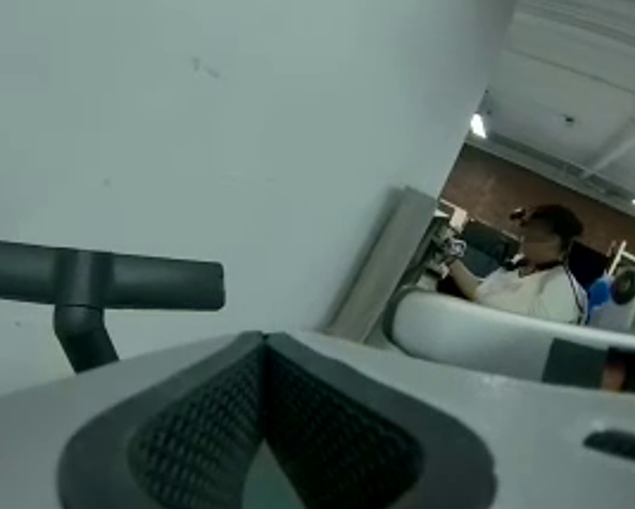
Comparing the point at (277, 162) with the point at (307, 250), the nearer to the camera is the point at (277, 162).
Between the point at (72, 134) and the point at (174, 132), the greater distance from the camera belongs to the point at (174, 132).
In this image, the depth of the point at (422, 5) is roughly 812mm.
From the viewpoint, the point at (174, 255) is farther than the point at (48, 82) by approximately 300mm.
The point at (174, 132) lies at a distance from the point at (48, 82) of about 184mm.
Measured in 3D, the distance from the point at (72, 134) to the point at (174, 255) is 282mm.
